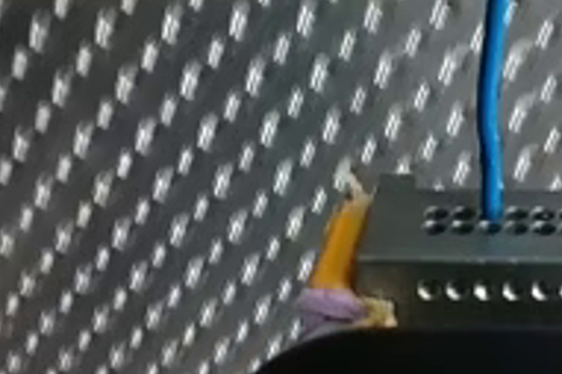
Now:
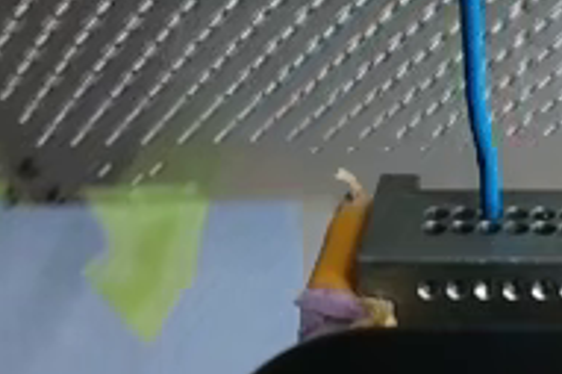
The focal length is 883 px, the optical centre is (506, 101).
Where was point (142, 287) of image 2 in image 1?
out of view
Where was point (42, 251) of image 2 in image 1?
out of view
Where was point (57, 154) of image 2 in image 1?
out of view
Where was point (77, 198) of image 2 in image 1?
out of view
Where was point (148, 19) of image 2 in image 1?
out of view
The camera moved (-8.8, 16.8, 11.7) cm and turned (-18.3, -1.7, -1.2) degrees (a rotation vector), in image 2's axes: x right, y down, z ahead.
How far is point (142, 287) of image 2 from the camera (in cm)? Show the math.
Same point in image 1: out of view, so can't triangulate
Estimated depth ≈ 51.7 cm
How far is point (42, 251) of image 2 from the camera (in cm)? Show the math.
Same point in image 1: out of view, so can't triangulate
Estimated depth ≈ 69.1 cm
